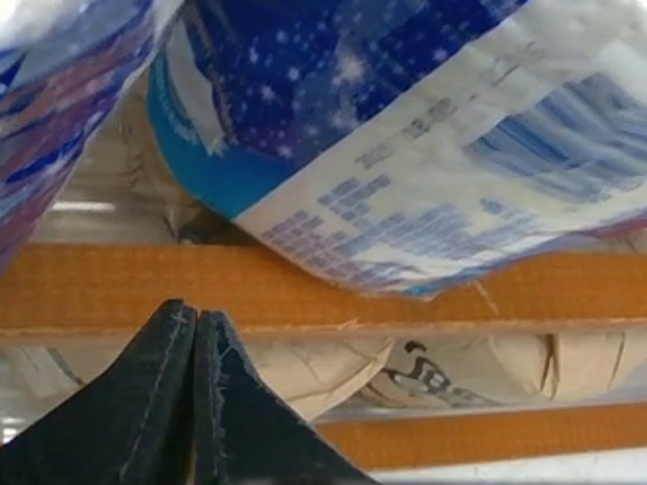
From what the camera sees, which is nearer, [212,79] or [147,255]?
[212,79]

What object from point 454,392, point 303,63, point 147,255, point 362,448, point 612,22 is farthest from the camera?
point 362,448

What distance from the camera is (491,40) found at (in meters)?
0.10

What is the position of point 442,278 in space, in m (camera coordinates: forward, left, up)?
(0.182, -0.025, -0.008)

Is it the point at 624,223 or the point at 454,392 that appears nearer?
the point at 624,223

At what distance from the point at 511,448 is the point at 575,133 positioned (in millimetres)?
282

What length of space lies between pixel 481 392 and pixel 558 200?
0.14 metres

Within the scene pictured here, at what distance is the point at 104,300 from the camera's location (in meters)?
0.17

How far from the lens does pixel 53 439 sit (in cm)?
8.4

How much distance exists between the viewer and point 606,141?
0.11 metres

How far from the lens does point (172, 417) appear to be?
3.66 inches

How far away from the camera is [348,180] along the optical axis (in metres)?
0.15

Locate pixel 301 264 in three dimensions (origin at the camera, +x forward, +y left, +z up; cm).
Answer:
(18.7, 0.5, -0.5)

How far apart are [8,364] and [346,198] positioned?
19.1 centimetres

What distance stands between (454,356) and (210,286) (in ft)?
0.33

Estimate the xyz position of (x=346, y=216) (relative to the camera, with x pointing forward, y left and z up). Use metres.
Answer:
(0.158, -0.004, 0.005)

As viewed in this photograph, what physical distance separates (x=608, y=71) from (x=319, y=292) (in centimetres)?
10.2

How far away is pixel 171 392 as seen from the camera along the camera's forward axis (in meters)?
0.10

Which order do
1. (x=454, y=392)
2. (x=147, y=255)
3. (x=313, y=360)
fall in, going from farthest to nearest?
(x=454, y=392)
(x=313, y=360)
(x=147, y=255)

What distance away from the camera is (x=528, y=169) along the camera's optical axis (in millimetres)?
124

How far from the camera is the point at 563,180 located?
0.12 meters

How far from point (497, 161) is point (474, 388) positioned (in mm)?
153

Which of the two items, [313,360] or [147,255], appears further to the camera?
[313,360]
